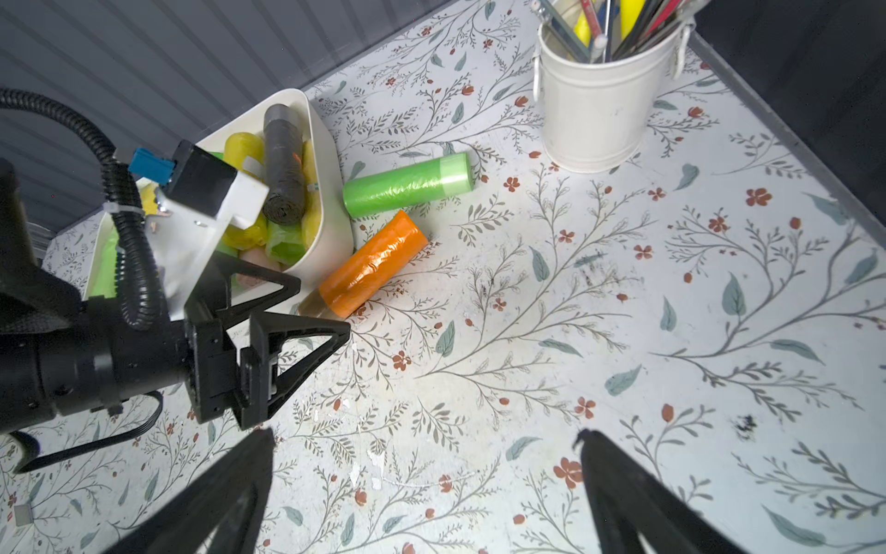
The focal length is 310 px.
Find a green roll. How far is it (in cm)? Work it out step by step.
Pixel: (441, 177)
Edge pixels: (345, 202), (471, 170)
Apparent span = √((471 - 345)² + (202 - 170)²) = 130 px
Real span ≈ 14.7 cm
Distance from the camera = focal length × real span / apparent span = 310 × 14.7 / 130 = 35.1 cm
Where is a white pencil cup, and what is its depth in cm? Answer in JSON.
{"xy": [598, 99], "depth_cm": 23.4}
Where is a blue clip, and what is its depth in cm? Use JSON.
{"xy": [149, 166], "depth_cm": 16.4}
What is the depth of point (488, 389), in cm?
27.5
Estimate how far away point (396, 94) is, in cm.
44.4
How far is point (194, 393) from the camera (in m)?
0.182
